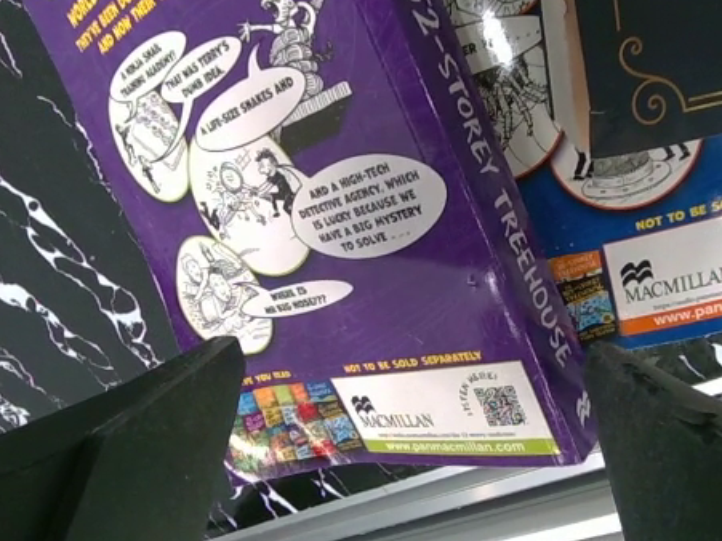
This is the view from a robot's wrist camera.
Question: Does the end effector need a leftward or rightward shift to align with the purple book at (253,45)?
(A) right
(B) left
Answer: B

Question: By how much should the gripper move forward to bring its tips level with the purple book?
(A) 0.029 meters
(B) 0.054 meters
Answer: B

